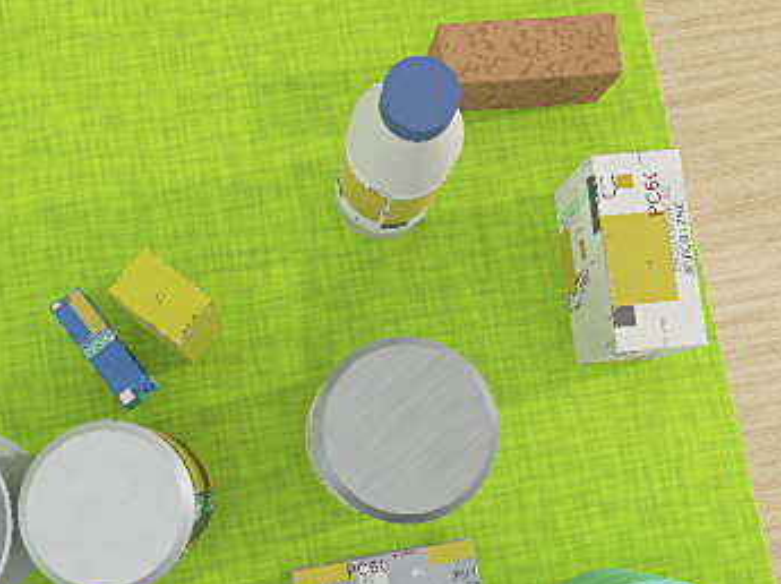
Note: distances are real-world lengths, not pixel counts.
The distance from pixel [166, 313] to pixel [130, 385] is 2.9 inches.
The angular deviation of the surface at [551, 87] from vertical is 1 deg.
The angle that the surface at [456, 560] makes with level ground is 0 deg.
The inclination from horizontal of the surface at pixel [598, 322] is 90 deg.
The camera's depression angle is 78 deg.
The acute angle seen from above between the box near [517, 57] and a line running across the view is 5 deg.
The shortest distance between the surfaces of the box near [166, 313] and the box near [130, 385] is 0.4 inches.
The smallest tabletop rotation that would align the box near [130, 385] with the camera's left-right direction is 51 deg.
